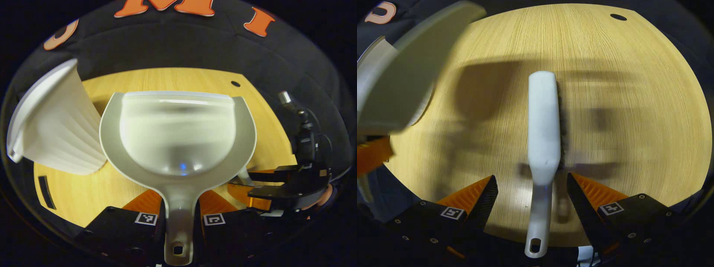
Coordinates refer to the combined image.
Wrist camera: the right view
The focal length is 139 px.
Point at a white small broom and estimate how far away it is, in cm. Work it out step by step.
Pixel: (542, 133)
Endpoints: (528, 164), (559, 165)
Size in pixels = √((559 - 528)² + (165 - 164)²) = 31 px
Actual size ≈ 3.2 cm
Depth = focal length × actual size / size in pixels = 139 × 3.2 / 31 = 14.3 cm
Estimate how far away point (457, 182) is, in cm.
20.6
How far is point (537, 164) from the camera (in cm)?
13.6
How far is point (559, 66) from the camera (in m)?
0.213
